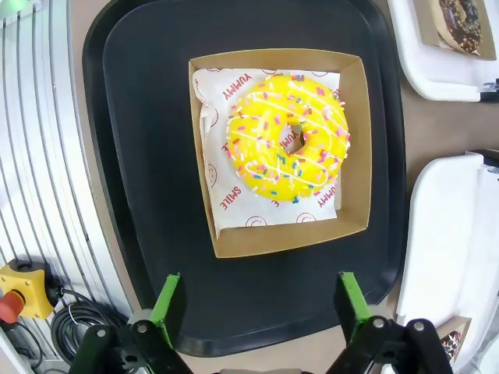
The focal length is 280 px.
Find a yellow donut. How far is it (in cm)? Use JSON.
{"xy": [283, 100], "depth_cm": 18.4}
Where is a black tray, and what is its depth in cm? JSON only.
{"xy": [250, 303], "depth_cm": 25.2}
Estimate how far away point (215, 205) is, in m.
0.224
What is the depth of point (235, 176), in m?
0.222
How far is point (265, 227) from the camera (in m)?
0.235
